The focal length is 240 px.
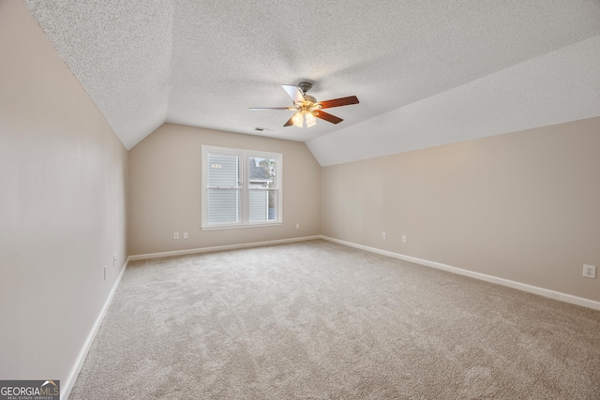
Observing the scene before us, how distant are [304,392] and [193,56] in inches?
111

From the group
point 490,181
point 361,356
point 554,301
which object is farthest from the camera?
point 490,181

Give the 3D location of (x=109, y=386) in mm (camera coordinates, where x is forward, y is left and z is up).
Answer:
(1467, 1162, -1136)

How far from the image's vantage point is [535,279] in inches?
115

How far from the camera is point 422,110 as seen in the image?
345cm

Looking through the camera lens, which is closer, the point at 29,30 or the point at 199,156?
the point at 29,30

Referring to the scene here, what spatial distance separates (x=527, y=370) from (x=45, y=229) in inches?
117

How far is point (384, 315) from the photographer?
2.35 metres

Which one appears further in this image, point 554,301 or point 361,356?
point 554,301

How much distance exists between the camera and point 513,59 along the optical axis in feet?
7.53

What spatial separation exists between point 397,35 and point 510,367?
258cm

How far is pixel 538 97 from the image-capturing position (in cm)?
260

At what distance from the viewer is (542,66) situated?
231 cm

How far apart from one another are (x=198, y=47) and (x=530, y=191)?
4008 millimetres

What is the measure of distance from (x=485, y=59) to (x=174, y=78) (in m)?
3.17

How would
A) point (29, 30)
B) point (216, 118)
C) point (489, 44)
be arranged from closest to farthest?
point (29, 30) → point (489, 44) → point (216, 118)

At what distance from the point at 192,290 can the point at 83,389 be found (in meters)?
1.48

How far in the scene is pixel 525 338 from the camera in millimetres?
1959

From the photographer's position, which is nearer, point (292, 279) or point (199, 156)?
point (292, 279)

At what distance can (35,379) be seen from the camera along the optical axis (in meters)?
1.12

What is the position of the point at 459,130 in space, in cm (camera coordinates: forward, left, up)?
(346, -230, 100)

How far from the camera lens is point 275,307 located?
2.51m

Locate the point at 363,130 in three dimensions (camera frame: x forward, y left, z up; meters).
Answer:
(4.50, -1.18, 1.29)
